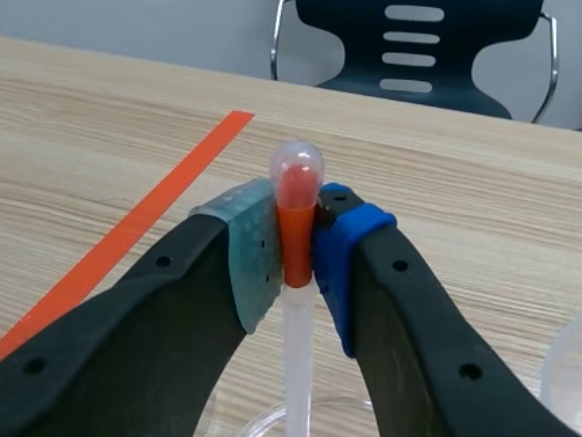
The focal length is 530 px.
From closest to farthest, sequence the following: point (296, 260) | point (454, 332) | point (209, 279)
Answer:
point (454, 332), point (209, 279), point (296, 260)

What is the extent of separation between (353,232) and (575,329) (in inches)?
8.15

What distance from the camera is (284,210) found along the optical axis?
106 millimetres

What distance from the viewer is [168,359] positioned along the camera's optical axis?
0.275 ft

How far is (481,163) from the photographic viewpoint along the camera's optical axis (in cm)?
36.1

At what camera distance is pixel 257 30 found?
105.4cm

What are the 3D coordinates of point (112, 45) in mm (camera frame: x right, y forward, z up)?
(-336, 1023, 329)

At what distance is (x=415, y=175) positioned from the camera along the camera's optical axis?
13.86 inches

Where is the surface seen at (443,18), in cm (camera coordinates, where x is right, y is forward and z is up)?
(28.0, 93.1, 36.8)

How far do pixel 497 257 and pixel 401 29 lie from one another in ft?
2.57

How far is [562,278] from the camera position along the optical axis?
0.28 meters

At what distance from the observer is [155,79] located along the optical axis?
0.47m

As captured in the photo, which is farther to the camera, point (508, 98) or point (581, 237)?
point (508, 98)

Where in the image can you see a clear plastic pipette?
(296, 348)

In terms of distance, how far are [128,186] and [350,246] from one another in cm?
28.2

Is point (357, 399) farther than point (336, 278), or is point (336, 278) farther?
point (357, 399)

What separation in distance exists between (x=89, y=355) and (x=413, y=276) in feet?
0.15

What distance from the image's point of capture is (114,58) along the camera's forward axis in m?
0.51
